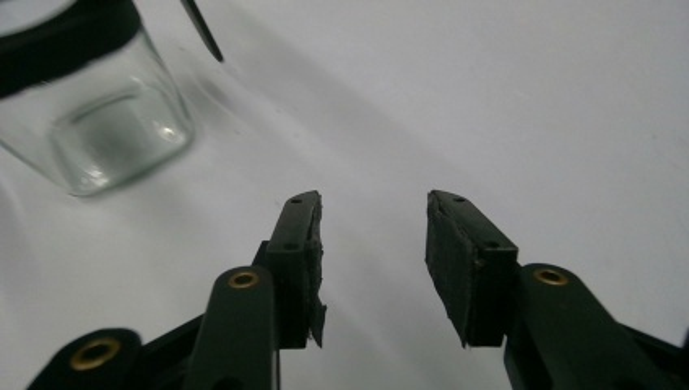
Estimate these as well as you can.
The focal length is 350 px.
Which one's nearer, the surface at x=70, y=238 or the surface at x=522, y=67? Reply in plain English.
That would be the surface at x=70, y=238.
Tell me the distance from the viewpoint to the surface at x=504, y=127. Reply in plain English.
Roughly 20.7 cm from the viewpoint.
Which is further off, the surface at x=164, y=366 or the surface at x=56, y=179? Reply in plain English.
The surface at x=56, y=179 sits farther back.
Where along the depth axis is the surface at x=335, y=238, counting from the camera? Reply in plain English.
16.9 cm.
